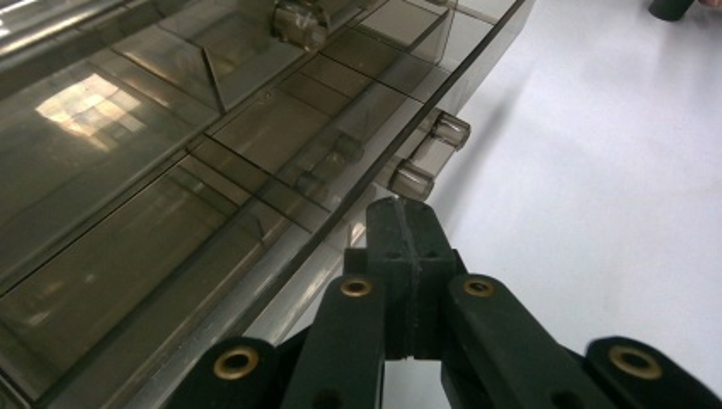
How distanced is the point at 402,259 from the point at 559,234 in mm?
120

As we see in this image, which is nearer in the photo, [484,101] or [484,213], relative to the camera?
[484,213]

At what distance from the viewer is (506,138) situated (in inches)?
7.62

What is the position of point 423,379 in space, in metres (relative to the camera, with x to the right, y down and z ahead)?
(0.021, 0.060, 0.127)

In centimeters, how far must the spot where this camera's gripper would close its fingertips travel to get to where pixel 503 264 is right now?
6.7

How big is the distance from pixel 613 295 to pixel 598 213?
0.040 m

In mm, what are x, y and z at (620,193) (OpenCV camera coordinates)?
(128, -6, 181)

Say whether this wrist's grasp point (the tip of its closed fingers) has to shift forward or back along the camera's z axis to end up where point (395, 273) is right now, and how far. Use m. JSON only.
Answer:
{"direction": "back", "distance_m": 0.037}

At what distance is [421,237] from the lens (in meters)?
0.086

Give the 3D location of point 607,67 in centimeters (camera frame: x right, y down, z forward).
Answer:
(15.8, -8.9, 23.6)

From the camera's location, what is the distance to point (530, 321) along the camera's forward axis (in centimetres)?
6.1

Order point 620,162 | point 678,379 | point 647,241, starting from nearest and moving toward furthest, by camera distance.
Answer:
point 678,379 < point 647,241 < point 620,162

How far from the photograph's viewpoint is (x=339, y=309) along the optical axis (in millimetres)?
66

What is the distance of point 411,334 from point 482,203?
106 millimetres

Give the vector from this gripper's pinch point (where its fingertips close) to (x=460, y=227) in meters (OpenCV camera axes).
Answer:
(0.034, 0.002, 0.049)

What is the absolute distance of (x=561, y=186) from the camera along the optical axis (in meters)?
0.180

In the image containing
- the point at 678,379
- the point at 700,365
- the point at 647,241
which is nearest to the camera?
the point at 678,379

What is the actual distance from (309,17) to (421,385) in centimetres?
11.8

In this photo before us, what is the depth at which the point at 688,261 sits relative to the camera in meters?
0.164

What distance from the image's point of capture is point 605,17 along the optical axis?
26.8cm

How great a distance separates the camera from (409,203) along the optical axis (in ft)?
0.349

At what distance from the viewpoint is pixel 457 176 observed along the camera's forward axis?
17.7cm

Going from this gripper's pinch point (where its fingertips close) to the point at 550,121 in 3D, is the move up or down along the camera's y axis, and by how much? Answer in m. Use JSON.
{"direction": "up", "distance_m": 0.053}

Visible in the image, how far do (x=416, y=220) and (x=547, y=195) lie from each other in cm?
11.2

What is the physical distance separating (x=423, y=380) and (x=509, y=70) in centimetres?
18.5

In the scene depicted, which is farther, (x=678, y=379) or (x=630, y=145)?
(x=630, y=145)
